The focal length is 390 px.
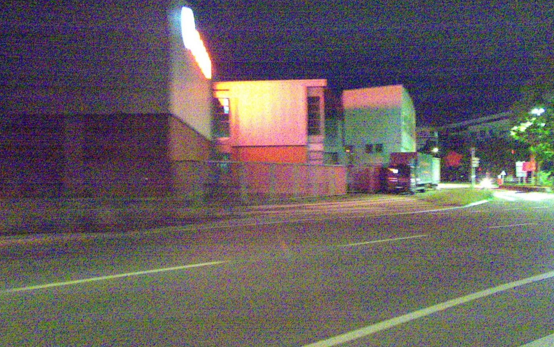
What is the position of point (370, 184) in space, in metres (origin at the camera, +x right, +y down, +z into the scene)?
(8.64, 0.98, 36.98)

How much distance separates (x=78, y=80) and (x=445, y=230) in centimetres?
1747

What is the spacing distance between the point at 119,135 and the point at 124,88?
218 cm

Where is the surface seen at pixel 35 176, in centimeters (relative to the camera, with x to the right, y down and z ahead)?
(-1185, 15, 1878)

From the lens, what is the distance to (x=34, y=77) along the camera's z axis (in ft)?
61.3

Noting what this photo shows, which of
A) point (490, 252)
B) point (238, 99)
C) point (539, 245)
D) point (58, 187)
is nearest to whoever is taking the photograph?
point (490, 252)

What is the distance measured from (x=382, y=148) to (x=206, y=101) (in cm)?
2283

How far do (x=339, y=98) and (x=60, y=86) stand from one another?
36.9 meters

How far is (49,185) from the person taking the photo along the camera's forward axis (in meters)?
15.2

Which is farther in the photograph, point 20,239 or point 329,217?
point 329,217

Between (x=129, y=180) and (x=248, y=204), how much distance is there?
6071mm

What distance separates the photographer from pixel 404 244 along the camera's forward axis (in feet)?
27.0

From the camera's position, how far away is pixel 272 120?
34133 millimetres

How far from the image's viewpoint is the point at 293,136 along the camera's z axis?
3422 centimetres

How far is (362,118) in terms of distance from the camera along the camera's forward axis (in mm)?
46738

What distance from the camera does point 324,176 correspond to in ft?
93.7

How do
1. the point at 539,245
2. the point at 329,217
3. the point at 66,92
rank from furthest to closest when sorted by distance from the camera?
the point at 66,92
the point at 329,217
the point at 539,245

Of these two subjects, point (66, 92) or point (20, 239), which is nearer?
point (20, 239)

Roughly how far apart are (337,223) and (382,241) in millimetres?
2667

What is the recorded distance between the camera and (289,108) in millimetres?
34223

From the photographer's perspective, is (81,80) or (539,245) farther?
(81,80)

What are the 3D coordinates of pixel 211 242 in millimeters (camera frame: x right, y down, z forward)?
(-1327, 1332, 7895)

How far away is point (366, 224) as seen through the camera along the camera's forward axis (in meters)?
11.2
